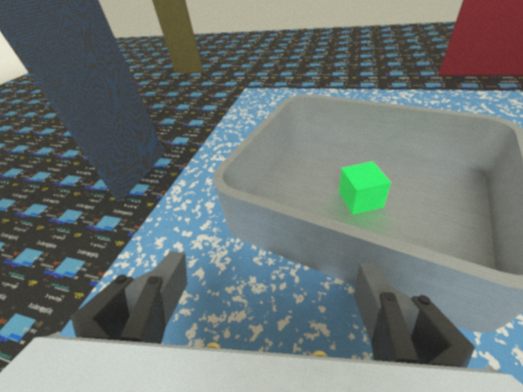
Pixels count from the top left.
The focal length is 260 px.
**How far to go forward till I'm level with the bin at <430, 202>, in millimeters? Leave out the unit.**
108

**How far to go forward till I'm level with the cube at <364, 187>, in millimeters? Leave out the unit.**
90

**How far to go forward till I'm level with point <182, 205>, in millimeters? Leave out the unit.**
125

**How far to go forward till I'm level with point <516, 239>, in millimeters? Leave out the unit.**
38

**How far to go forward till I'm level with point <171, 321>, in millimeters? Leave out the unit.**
19

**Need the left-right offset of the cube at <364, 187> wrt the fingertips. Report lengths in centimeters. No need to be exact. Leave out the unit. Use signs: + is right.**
8

